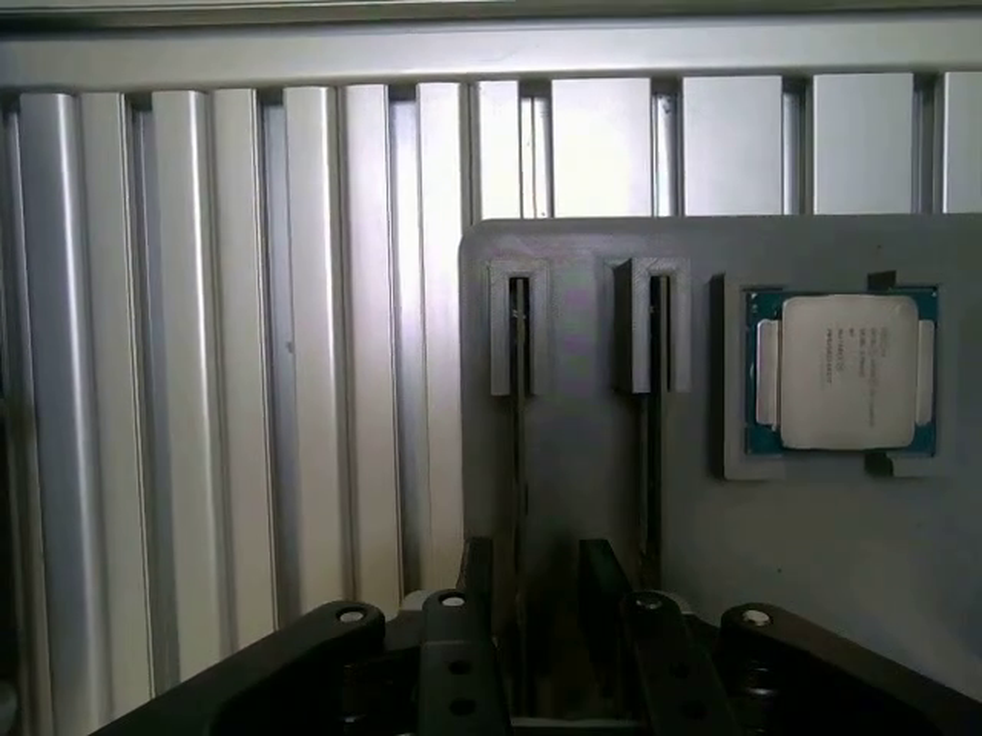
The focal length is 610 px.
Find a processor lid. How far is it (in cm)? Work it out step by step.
Location: (849, 370)
Endpoints: (848, 295), (848, 450)
Apparent span = 450 − 295 = 155 px
Physical span ≈ 4.2 cm
Distance from the camera = focal length × physical span / apparent span = 610 × 4.2 / 155 = 16.5 cm
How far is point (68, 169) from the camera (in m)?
0.188
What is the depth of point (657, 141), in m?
0.187
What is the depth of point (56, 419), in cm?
19.1
